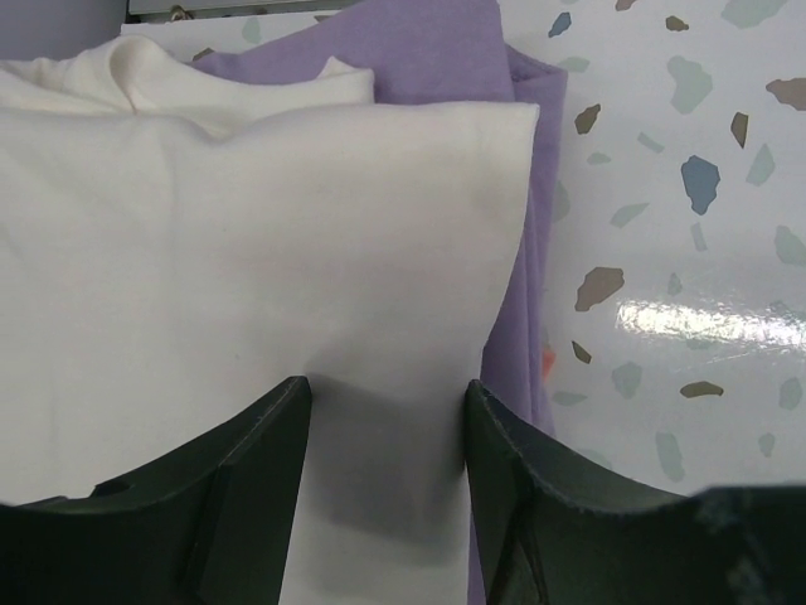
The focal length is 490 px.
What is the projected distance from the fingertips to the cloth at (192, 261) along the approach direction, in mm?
51mm.
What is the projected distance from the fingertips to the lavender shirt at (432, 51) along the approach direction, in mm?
80mm.
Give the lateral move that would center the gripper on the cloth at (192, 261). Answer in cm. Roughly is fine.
7cm to the left.
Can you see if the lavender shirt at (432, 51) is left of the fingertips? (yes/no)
No.
